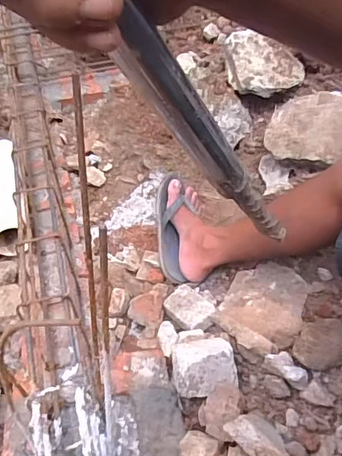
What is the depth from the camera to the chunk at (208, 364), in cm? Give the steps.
Opposite edges: (171, 368), (237, 368)
True size across the line of sight ≈ 11.4 cm
Size in the image = 237 - 171 = 66 px
Focal length ≈ 460 px
Depth = focal length · true size / size in the image = 460 · 11.4 / 66 = 79.5 cm
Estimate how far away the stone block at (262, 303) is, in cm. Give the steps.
Opposite edges: (287, 266), (243, 347)
True size across the line of sight ≈ 17.4 cm
Size in the image = √((287 - 243)² + (347 - 266)²) = 92 px
Depth = focal length · true size / size in the image = 460 · 17.4 / 92 = 87.0 cm
